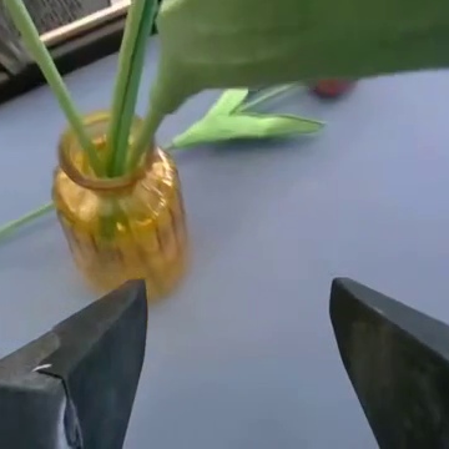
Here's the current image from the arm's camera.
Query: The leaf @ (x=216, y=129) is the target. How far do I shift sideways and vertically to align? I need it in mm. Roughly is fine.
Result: 1mm left and 25mm up, roughly.
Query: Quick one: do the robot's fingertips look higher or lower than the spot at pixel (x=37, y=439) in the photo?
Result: The robot's fingertips are higher in the photo.
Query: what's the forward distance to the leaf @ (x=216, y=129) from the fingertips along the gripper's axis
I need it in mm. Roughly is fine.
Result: 186mm more.
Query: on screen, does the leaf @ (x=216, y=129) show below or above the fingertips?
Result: In the camera image, the leaf @ (x=216, y=129) is above the fingertips.
